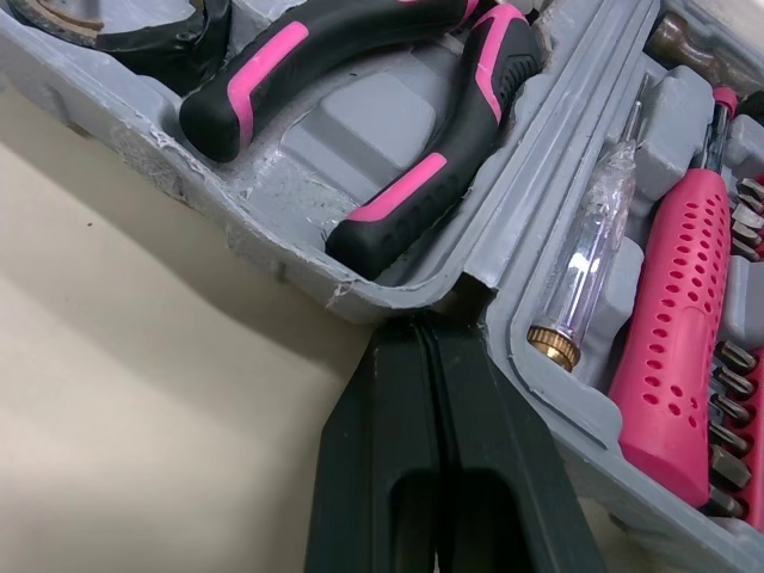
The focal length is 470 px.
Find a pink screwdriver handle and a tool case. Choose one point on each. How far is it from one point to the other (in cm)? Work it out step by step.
Pink screwdriver handle: at (659, 388), depth ≈ 9.0 cm
Tool case: at (353, 130), depth ≈ 10.4 cm
Offset in the image plane ≈ 8.1 cm
Depth offset = 10.4 − 9.0 = 1.4 cm
Straight-line distance = √(offset in the image plane² + depth offset²) = √(8.1² + 1.4²) = 8.2 cm
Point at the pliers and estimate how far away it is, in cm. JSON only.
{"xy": [316, 35], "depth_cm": 9.6}
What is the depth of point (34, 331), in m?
0.08
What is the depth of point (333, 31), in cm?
9.9
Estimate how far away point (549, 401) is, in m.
0.08
